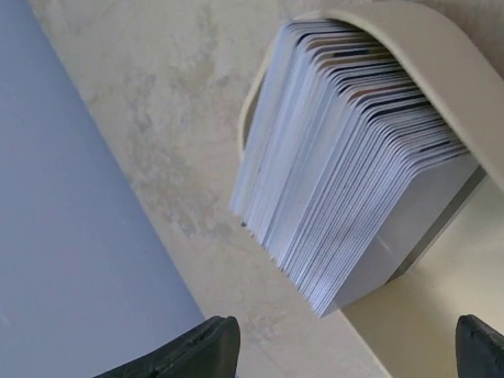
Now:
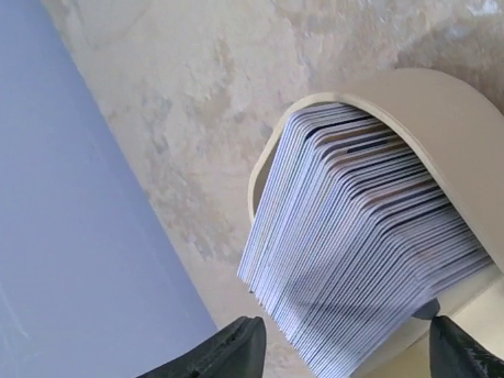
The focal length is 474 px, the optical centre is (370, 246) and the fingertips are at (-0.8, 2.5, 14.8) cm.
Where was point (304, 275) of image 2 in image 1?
[298, 186]
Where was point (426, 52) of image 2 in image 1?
out of view
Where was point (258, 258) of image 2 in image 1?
[250, 184]
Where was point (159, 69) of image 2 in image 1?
[143, 44]
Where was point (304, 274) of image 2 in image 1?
[298, 185]
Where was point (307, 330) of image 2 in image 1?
[299, 246]
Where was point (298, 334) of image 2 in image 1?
[290, 253]
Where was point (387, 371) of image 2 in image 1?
[376, 305]
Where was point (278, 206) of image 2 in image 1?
[270, 121]
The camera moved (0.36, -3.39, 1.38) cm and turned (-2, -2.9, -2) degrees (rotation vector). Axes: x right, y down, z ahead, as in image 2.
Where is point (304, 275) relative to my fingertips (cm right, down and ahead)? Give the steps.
Match in image 1: (298, 186)
Lens distortion: small
With the camera's turn undone = (298, 186) rotated by (2, 2.9, 2) degrees = (324, 167)
Parallax in y = 167 - 275 = -108 px
Pixels from centre = 167 - 246 = -79 px
Depth = (focal length * move down - pixels from centre * move ahead) / parallax = (474 * (-3.39) - (-79) * 1.38) / (-108) = (-1606.86 - (-109.02)) / (-108) = -1497.84 / (-108) = 13.9 cm
Right of the camera = (x - centre x) * depth / focal length = (304 - 370) * 13.9 / 474 = -1.9 cm
Down from the camera = (y - centre y) * depth / focal length = (275 - 246) * 13.9 / 474 = 0.9 cm
Offset = (right, down, depth) - fingertips = (-1.9, 0.9, 13.9) - (-0.8, 2.5, 14.8) = (-1.1, -1.6, -0.9) cm
If I closed now, would that point be between the fingertips? maybe
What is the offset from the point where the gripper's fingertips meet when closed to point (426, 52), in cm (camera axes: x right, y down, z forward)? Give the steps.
Match in image 1: out of view, so can't triangulate
Depth ~ 14.5 cm
Right of the camera = (x - centre x) * depth / focal length = (426 - 370) * 14.5 / 474 = 1.7 cm
Down from the camera = (y - centre y) * depth / focal length = (52 - 246) * 14.5 / 474 = -5.9 cm
Offset = (right, down, depth) - fingertips = (1.7, -5.9, 14.5) - (-0.8, 2.5, 14.8) = (2.5, -8.4, -0.3) cm
If I closed now, would that point be between the fingertips? no
